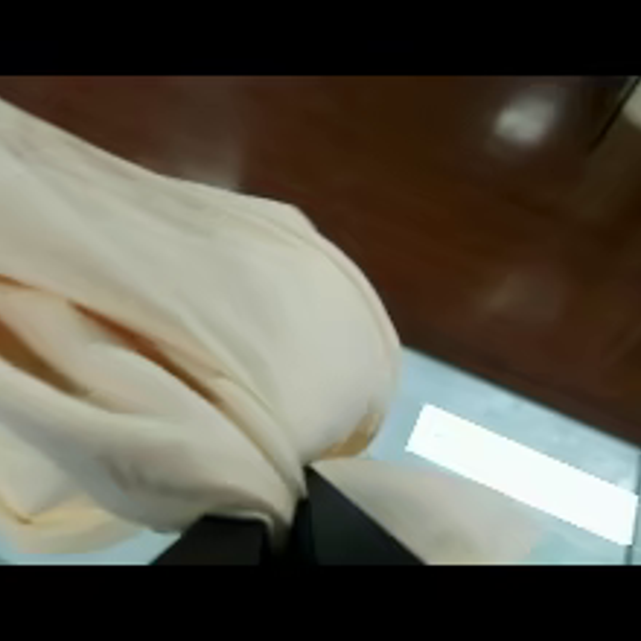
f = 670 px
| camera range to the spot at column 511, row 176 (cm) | 67 |
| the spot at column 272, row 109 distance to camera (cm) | 68 |
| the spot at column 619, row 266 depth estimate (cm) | 67 |
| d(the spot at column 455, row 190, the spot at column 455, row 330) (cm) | 14 |
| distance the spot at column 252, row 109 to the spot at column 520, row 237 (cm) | 29 |
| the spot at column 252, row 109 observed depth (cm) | 67 |
